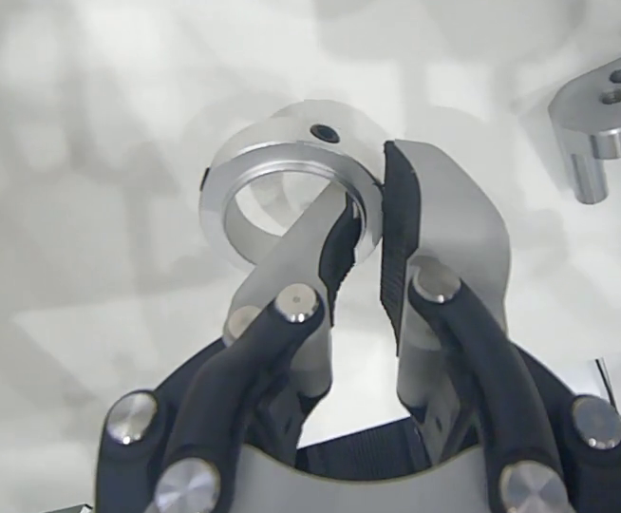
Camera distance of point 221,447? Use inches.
approximately 3 inches
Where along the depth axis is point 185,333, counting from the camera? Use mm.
approximately 200 millimeters
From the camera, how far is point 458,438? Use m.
approximately 0.08 meters
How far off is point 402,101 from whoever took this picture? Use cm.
approximately 13 centimeters
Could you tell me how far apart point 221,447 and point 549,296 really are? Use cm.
approximately 13 centimeters
